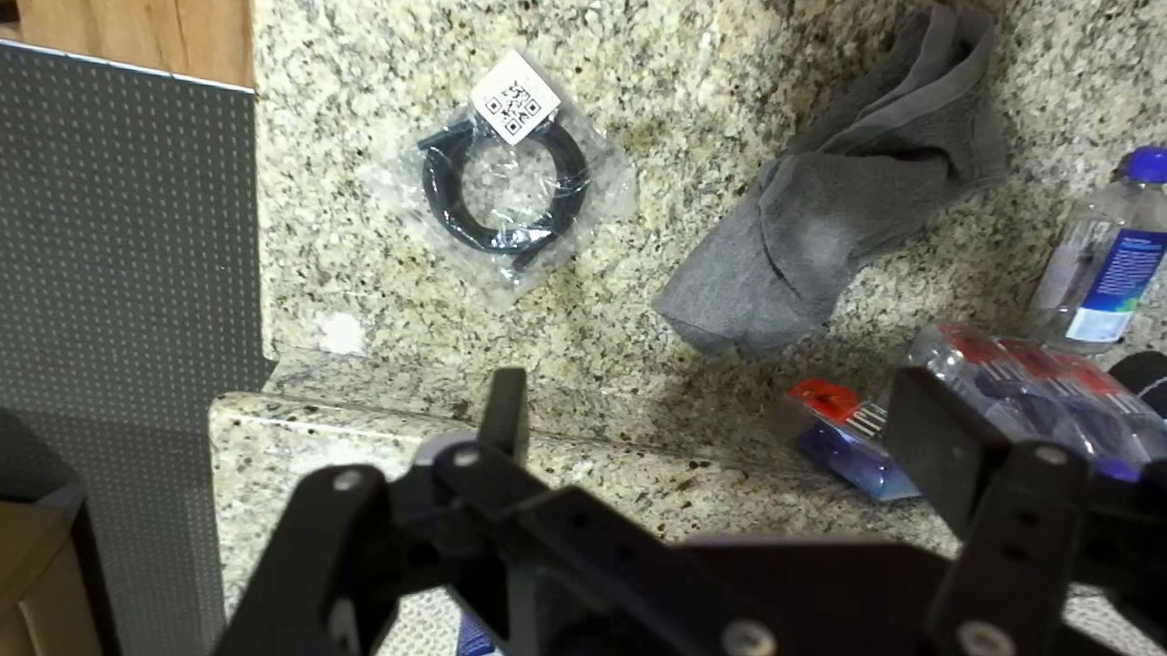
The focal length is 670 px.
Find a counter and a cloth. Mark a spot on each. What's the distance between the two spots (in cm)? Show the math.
Counter: pixel (675, 55), depth: about 51.7 cm
Cloth: pixel (802, 238), depth: about 51.2 cm
Difference across the image: about 17.3 cm
Depth difference = 51.7 - 51.2 = 0.5 cm
Straight-line distance = sqrt(difference across the image^2 + depth difference^2) = sqrt(17.3^2 + 0.5^2) = 17.3 cm
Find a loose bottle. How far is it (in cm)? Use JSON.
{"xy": [1108, 265], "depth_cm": 55.4}
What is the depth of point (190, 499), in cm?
188.8
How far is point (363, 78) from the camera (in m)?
0.52
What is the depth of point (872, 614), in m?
0.08
